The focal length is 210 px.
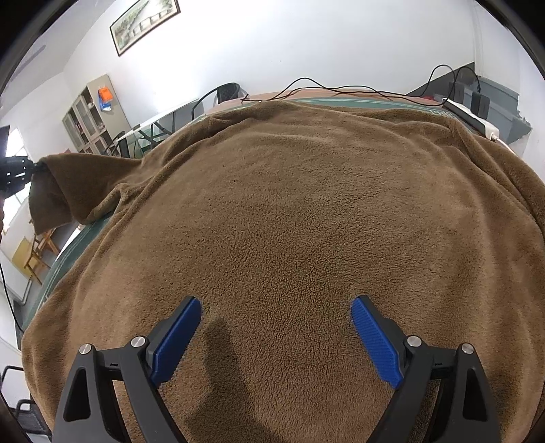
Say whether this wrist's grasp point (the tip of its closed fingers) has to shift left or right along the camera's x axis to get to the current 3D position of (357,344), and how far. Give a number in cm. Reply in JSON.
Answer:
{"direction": "right", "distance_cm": 4.3}

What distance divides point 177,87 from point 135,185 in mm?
2503

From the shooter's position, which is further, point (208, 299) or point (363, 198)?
point (363, 198)

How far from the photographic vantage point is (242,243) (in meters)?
0.159

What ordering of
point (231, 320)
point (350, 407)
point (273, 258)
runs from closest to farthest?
point (350, 407), point (231, 320), point (273, 258)

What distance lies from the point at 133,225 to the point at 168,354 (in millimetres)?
207

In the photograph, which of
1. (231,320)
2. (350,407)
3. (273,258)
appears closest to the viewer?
(350,407)

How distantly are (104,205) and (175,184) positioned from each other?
140 millimetres

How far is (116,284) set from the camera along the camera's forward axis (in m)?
0.158

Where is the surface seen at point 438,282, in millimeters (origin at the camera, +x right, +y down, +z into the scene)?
(106, 27, 105)

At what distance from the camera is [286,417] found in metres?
0.079

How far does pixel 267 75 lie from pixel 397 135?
6.386ft

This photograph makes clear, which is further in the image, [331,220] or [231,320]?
[331,220]

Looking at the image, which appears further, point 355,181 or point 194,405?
point 355,181

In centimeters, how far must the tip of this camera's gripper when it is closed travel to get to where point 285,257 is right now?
3.0

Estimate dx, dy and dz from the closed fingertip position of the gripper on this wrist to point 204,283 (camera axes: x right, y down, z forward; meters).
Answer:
(-0.052, -0.006, 0.012)

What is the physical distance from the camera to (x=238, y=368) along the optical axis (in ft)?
0.331

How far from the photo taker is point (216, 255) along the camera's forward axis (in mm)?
156

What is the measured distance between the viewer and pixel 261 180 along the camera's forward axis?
0.681 ft

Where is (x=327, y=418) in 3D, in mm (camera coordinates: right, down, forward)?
(26, 89, 75)

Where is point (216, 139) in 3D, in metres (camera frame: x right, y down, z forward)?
(-0.097, -0.166, 0.307)

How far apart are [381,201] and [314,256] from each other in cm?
7.9

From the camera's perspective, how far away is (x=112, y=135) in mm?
2106

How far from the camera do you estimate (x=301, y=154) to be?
226mm

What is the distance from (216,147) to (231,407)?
0.319 meters

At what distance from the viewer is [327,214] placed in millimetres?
161

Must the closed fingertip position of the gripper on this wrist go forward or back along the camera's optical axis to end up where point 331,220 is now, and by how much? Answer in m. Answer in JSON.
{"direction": "forward", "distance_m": 0.027}
